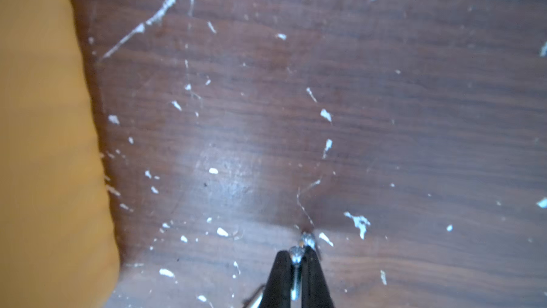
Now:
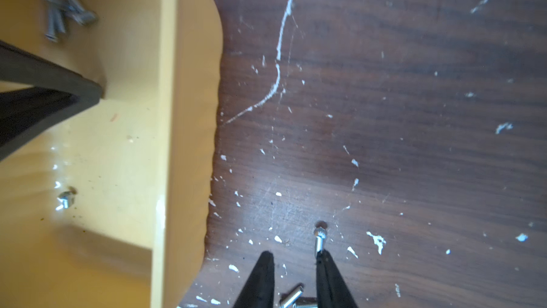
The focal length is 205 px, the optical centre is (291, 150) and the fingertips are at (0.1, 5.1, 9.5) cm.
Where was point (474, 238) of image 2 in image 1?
[485, 209]
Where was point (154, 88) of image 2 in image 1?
out of view
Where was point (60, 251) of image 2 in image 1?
out of view
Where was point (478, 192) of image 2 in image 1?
[499, 147]
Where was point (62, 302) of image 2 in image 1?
out of view
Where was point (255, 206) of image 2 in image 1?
[181, 190]
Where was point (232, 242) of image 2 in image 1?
[158, 242]
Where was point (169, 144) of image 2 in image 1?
out of view
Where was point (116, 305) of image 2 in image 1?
out of view
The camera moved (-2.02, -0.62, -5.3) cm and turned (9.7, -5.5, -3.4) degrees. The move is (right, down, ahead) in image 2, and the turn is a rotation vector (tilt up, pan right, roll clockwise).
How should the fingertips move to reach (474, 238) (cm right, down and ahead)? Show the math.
Match in image 1: (485, 209)
Lens distortion: small
With the camera's turn undone = (485, 209) rotated by (-9.7, 5.5, 3.4) degrees = (538, 273)
Shift in x = 538 - 474 = 64 px
Pixels from centre = 538 - 291 = 247 px
Depth = (focal length * move right - pixels from centre * move ahead) / shift = (205 * (-2.02) - 247 * (-5.3)) / 64 = (-414.1 - (-1309.1)) / 64 = 895 / 64 = 14.0 cm
Right of the camera ~ 12.6 cm
Down from the camera ~ 5.7 cm
Offset = (right, down, depth) - fingertips = (12.6, 5.7, 14.0) - (0.1, 5.1, 9.5) = (12.5, 0.6, 4.5) cm
Would the fingertips close on that exact spot? no
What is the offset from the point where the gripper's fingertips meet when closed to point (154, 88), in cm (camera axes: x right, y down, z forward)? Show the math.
Match in image 1: out of view, so can't triangulate
Depth by eye ~ 15.1 cm
Right of the camera ~ -10.1 cm
Down from the camera ~ -4.2 cm
Offset = (right, down, depth) - fingertips = (-10.1, -4.2, 15.1) - (0.1, 5.1, 9.5) = (-10.2, -9.3, 5.6) cm
Would the fingertips close on that exact spot? no
